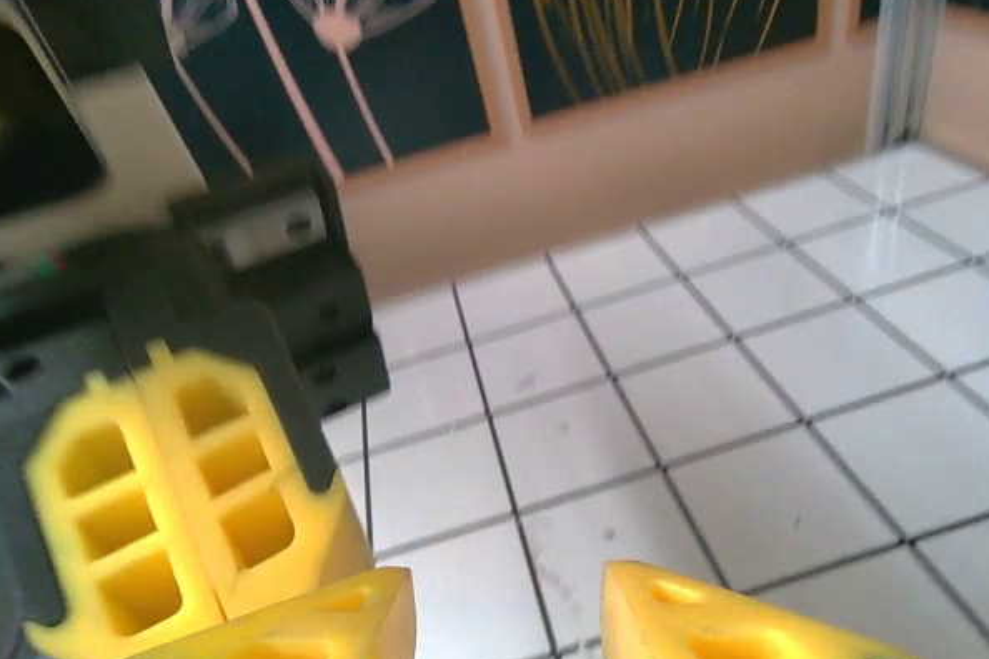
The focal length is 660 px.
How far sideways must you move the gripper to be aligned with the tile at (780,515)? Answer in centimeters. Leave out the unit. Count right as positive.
+16.6
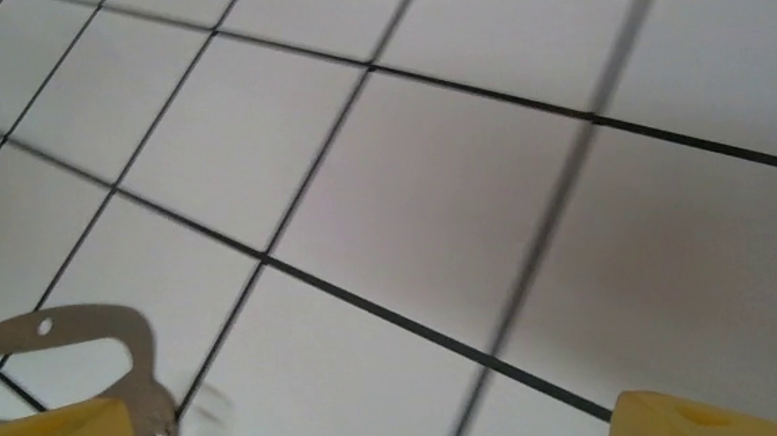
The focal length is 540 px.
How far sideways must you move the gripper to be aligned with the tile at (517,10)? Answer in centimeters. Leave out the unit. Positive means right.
+6.7
